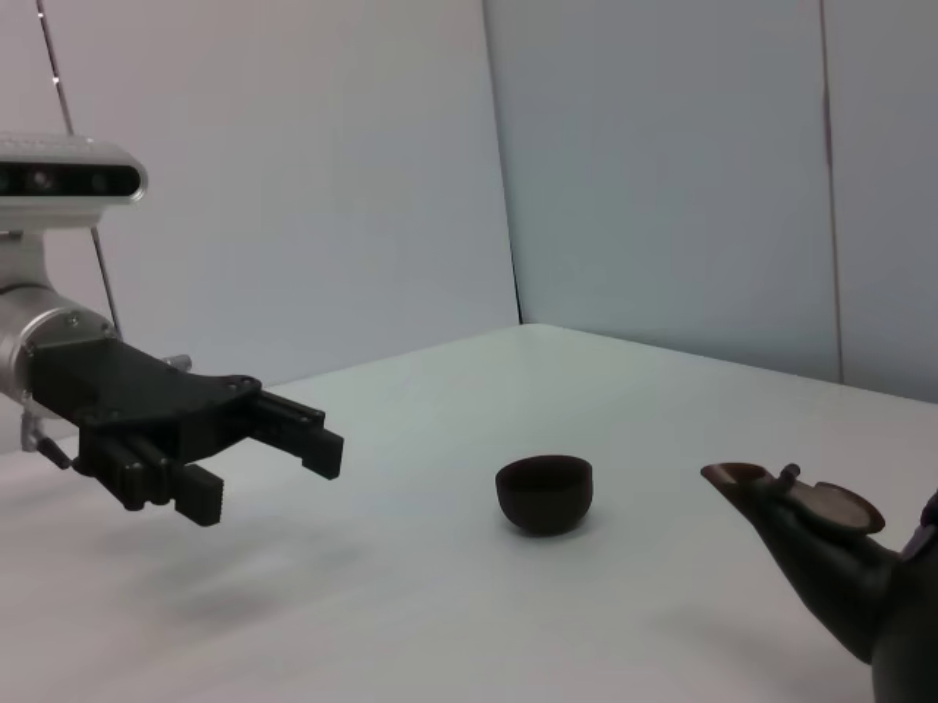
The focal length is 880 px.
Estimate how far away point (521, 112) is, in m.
0.88
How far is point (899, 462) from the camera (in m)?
0.49
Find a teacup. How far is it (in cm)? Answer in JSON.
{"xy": [545, 492], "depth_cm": 44.7}
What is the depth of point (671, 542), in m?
0.43
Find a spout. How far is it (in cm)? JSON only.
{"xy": [770, 492], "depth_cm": 25.2}
